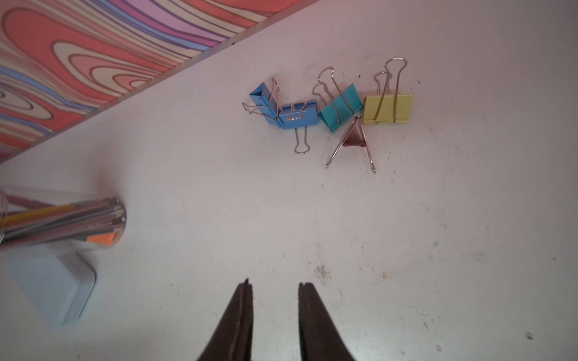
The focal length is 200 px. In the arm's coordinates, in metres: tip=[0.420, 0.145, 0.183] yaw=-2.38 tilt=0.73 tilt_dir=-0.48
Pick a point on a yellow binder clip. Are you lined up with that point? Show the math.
Yellow binder clip: pixel (388, 108)
Going straight down, the gripper lands at: (318, 254)
Gap right in the image ≈ 0.094 m
Gap up in the image ≈ 0.168 m
Image right, in the arm's axes = (cos(yaw), sin(yaw)) = (cos(-2.38), sin(-2.38)) = (-0.724, -0.690)
Image up, in the arm's axes = (-sin(yaw), cos(yaw)) = (0.690, -0.724)
Move = gap right · image right + gap up · image up = 0.094 · (-0.724, -0.690) + 0.168 · (0.690, -0.724) = (0.048, -0.186) m
New position = tip + move = (0.420, 0.145) + (0.048, -0.186) = (0.468, -0.041) m
Length of the move = √(0.048² + (-0.186)²) = 0.192 m
Lined up (within 0.02 m)? 0.192 ≥ 0.02, so no
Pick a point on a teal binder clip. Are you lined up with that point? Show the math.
Teal binder clip: pixel (346, 106)
Going straight down, the gripper lands at: (318, 254)
Gap right in the image ≈ 0.044 m
Gap up in the image ≈ 0.181 m
Image right, in the arm's axes = (cos(yaw), sin(yaw)) = (cos(-2.38), sin(-2.38)) = (-0.724, -0.690)
Image up, in the arm's axes = (-sin(yaw), cos(yaw)) = (0.690, -0.724)
Move = gap right · image right + gap up · image up = 0.044 · (-0.724, -0.690) + 0.181 · (0.690, -0.724) = (0.093, -0.161) m
New position = tip + move = (0.420, 0.145) + (0.093, -0.161) = (0.513, -0.016) m
Length of the move = √(0.093² + (-0.161)²) = 0.186 m
Lined up (within 0.02 m)? 0.186 ≥ 0.02, so no
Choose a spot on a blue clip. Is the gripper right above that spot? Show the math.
Blue clip: pixel (298, 115)
Going straight down, the gripper lands at: (318, 254)
Gap right in the image ≈ -0.020 m
Gap up in the image ≈ 0.171 m
Image right, in the arm's axes = (cos(yaw), sin(yaw)) = (cos(-2.38), sin(-2.38)) = (-0.724, -0.690)
Image up, in the arm's axes = (-sin(yaw), cos(yaw)) = (0.690, -0.724)
Move = gap right · image right + gap up · image up = -0.020 · (-0.724, -0.690) + 0.171 · (0.690, -0.724) = (0.132, -0.110) m
New position = tip + move = (0.420, 0.145) + (0.132, -0.110) = (0.552, 0.035) m
Length of the move = √(0.132² + (-0.110)²) = 0.172 m
Lined up (within 0.02 m)? 0.172 ≥ 0.02, so no
